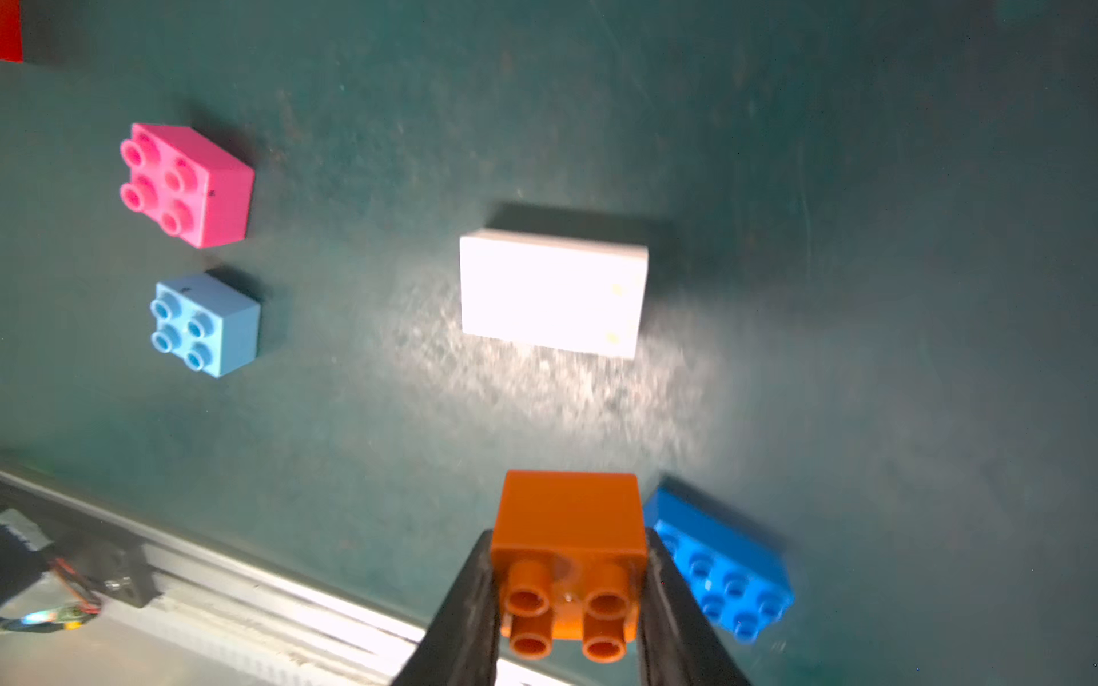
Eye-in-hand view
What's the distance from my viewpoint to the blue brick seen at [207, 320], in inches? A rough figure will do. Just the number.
7
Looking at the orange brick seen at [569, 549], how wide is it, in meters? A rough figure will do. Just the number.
0.03
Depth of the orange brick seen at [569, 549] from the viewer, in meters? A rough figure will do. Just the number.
0.08
